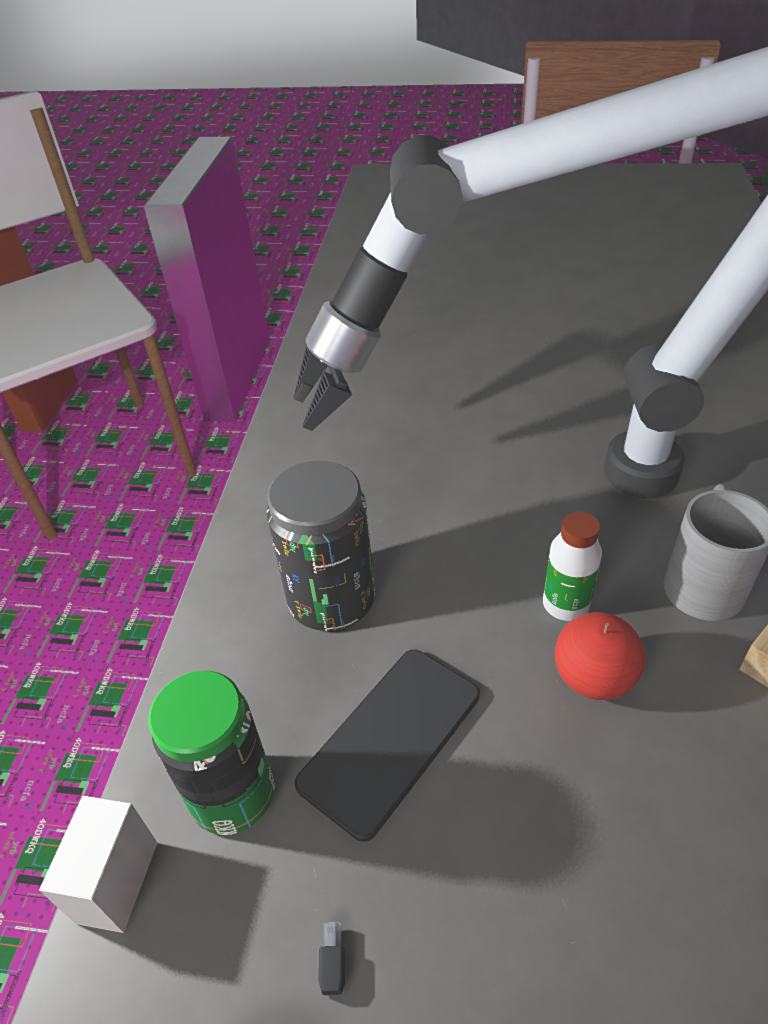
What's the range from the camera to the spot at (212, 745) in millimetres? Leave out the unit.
485

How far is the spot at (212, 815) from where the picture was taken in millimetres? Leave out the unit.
542

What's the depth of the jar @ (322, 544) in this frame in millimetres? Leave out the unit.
610

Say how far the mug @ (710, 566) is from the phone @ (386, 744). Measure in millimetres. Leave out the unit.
307

